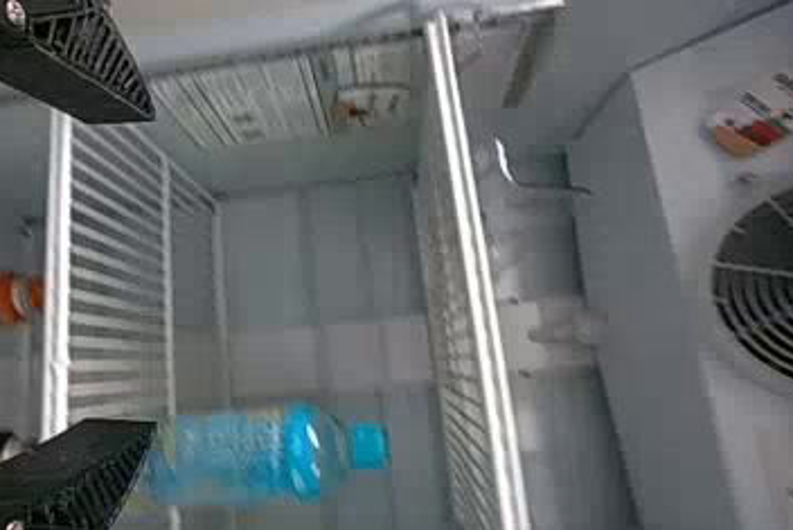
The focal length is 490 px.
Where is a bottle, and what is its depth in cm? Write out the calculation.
Pixel: (253, 456)
Edge pixels: (261, 409), (267, 499)
Size in the image = sqrt((267 - 261)**2 + (499 - 409)**2) = 90 px
Actual size ~ 5.9 cm
Depth = focal length * actual size / size in the image = 490 * 5.9 / 90 = 32.1 cm
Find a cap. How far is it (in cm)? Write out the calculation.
Pixel: (366, 434)
Edge pixels: (369, 425), (369, 467)
Size in the image = 467 - 425 = 42 px
Actual size ~ 2.8 cm
Depth = focal length * actual size / size in the image = 490 * 2.8 / 42 = 32.7 cm
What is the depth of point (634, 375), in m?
0.516
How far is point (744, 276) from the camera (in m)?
0.384
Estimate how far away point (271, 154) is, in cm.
57.3
